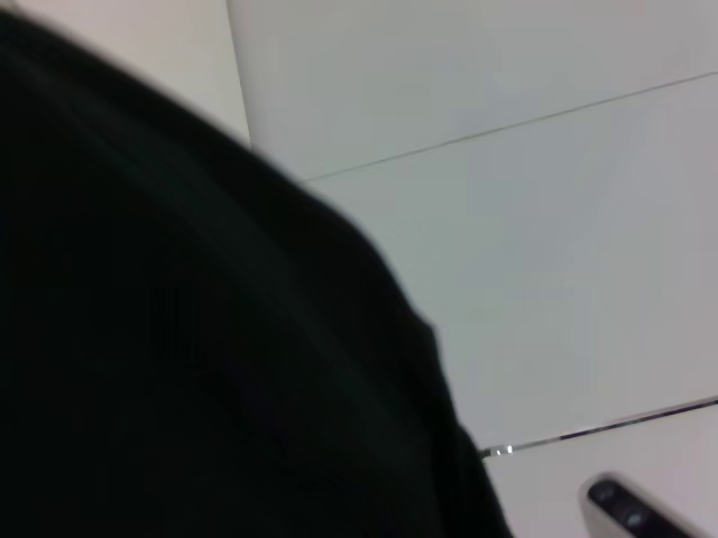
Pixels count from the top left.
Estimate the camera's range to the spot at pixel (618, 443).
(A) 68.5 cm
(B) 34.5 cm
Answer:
A
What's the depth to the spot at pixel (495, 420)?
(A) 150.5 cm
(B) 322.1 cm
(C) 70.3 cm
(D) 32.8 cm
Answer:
C
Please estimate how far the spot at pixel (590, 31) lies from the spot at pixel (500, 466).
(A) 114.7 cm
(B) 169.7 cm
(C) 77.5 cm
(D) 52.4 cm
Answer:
D
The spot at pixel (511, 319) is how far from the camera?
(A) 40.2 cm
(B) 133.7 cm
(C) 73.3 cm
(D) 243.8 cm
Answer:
C
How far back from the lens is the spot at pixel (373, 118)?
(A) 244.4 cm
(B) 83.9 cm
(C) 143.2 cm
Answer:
B
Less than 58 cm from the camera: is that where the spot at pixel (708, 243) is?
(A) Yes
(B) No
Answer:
B
